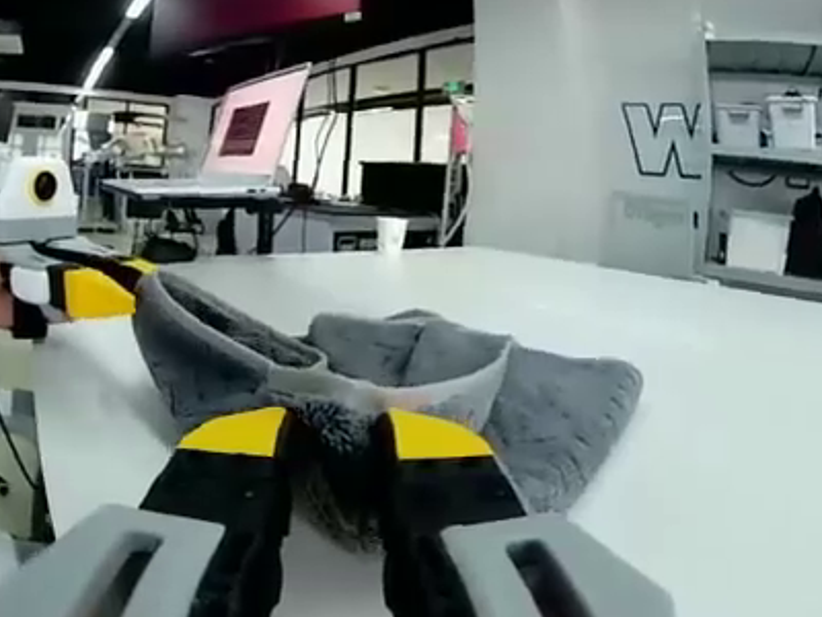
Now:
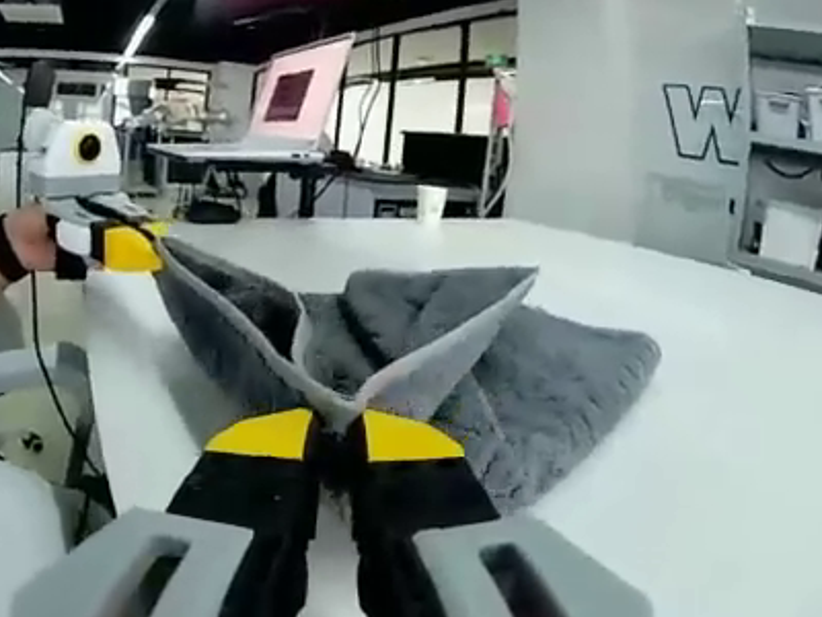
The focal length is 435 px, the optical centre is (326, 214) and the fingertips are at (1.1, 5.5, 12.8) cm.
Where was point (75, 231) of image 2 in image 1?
[31, 277]
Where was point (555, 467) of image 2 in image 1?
[551, 509]
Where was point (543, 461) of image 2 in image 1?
[537, 506]
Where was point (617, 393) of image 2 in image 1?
[603, 427]
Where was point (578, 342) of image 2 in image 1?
[558, 374]
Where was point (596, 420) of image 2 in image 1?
[585, 458]
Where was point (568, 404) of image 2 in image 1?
[555, 445]
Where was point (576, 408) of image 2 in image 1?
[564, 449]
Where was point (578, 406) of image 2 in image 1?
[566, 446]
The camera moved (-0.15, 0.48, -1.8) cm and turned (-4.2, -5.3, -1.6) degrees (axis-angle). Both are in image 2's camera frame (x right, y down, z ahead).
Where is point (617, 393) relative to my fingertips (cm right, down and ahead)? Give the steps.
Same point in image 1: (603, 427)
Lens distortion: too large to triangulate
Estimated depth ≈ 20.9 cm
Right of the camera ≈ 18.1 cm
Down from the camera ≈ 11.2 cm
Offset = (right, down, depth) − fingertips = (18.1, 11.2, 20.9) − (1.1, 5.5, 12.8) = (17.0, 5.7, 8.1) cm
Between the fingers? no
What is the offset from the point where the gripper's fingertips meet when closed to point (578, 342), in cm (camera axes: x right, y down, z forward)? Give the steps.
Same point in image 1: (558, 374)
Lens distortion: too large to triangulate
Estimated depth ≈ 27.8 cm
Right of the camera ≈ 19.0 cm
Down from the camera ≈ 9.6 cm
Offset = (right, down, depth) − fingertips = (19.0, 9.6, 27.8) − (1.1, 5.5, 12.8) = (17.9, 4.1, 15.0) cm
Between the fingers? no
